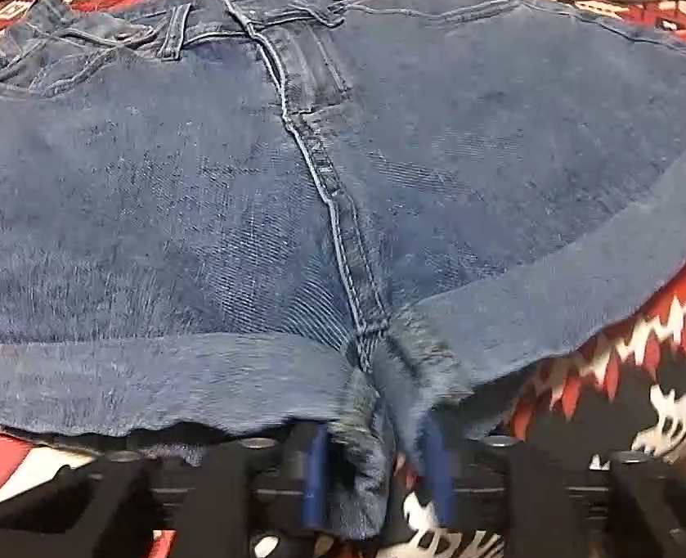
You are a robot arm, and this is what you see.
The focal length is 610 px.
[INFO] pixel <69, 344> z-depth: 21cm
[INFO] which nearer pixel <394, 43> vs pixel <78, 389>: pixel <78, 389>
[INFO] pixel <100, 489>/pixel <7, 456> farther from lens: pixel <7, 456>
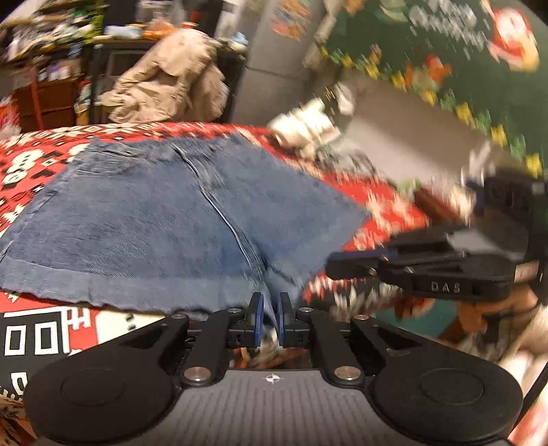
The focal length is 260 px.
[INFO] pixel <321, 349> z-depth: 7cm
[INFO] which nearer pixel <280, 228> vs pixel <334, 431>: pixel <334, 431>
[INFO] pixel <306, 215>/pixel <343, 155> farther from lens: pixel <343, 155>
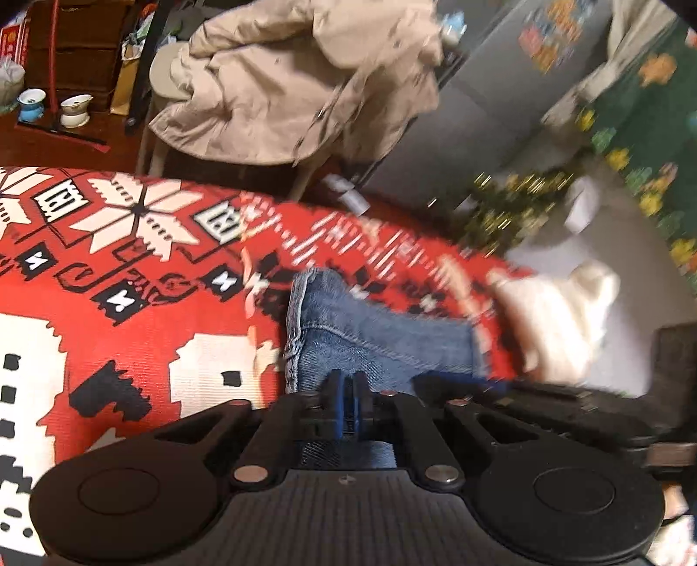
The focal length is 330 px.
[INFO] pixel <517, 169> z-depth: 120cm
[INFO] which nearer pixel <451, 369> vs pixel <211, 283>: pixel <211, 283>
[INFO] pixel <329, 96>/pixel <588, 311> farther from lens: pixel <329, 96>
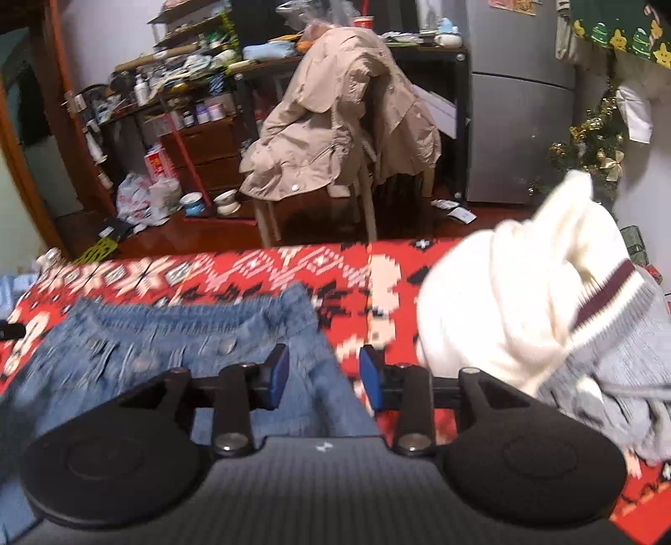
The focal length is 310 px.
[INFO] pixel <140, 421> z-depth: 5cm
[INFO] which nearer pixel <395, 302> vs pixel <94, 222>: pixel <395, 302>
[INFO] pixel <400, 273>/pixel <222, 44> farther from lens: pixel <222, 44>
